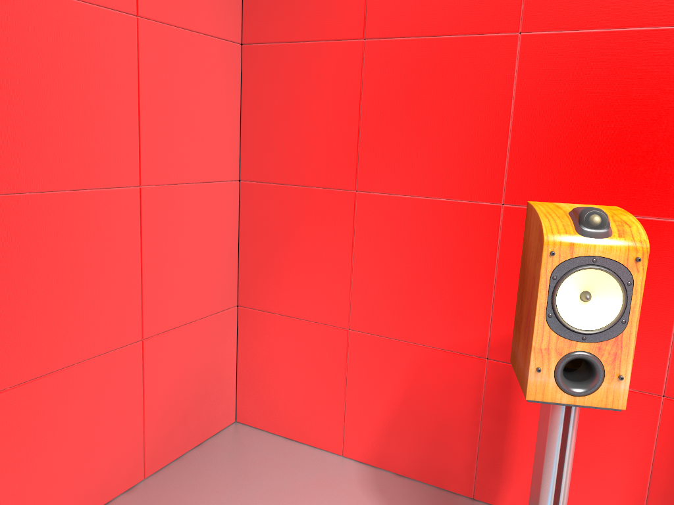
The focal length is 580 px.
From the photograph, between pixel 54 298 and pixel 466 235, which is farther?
pixel 466 235

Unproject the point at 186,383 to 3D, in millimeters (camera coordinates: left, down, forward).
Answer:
(547, 477, 2121)

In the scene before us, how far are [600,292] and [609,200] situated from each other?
1.79 ft

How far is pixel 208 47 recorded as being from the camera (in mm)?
1997

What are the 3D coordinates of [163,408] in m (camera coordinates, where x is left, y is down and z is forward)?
(0.60, 0.54, 2.03)

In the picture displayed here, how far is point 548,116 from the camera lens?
169 cm

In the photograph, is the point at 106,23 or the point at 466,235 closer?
the point at 106,23

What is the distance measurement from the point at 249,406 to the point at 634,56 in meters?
1.82

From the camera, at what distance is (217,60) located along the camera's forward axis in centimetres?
204

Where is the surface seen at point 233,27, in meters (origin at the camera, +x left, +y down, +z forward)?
(0.37, -0.81, 2.10)

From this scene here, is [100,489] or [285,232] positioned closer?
[100,489]

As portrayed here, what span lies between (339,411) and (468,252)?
31.0 inches

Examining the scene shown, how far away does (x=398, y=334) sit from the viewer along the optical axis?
201cm

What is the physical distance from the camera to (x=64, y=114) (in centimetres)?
154

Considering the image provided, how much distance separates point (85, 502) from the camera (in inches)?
70.1

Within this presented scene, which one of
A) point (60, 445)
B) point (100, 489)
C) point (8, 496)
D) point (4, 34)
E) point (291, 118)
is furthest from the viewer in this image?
point (291, 118)

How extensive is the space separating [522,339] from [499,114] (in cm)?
75

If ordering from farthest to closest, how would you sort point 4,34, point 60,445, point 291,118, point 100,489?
point 291,118 → point 100,489 → point 60,445 → point 4,34

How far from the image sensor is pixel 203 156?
2.04 metres

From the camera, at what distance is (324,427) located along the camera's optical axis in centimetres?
222

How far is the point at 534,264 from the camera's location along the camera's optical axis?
126 centimetres

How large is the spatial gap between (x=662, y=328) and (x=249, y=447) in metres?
1.48

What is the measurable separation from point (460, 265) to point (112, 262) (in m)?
1.08
